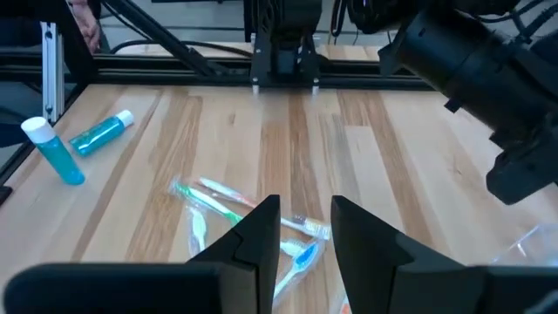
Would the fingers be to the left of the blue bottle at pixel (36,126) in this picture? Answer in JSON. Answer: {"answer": false}
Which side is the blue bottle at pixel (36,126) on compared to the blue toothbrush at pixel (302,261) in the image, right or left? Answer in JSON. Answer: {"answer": "left"}
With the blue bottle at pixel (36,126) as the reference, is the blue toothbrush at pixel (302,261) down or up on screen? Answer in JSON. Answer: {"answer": "down"}
